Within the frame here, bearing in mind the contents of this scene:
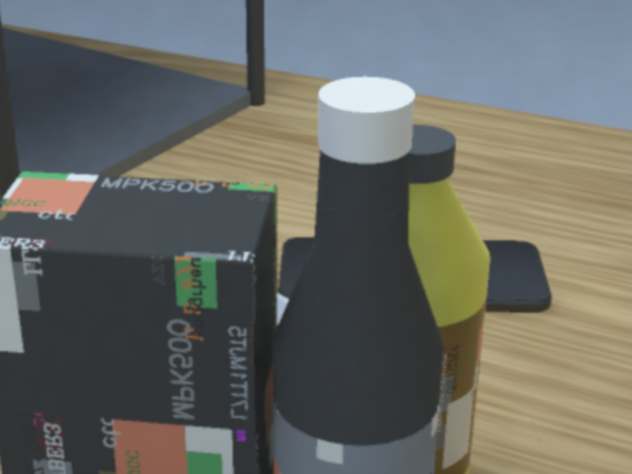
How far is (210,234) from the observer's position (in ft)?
1.37

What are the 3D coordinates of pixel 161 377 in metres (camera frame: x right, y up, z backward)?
(-0.055, -0.050, -0.426)

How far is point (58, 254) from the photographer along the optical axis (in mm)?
406

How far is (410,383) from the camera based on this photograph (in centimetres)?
40.8

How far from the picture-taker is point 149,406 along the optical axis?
433 millimetres

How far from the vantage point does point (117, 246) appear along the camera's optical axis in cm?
40.8

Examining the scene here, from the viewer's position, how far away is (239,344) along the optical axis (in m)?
0.42

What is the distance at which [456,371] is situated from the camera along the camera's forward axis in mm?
518

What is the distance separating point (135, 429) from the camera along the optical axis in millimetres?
438

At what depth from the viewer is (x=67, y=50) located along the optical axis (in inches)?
42.31
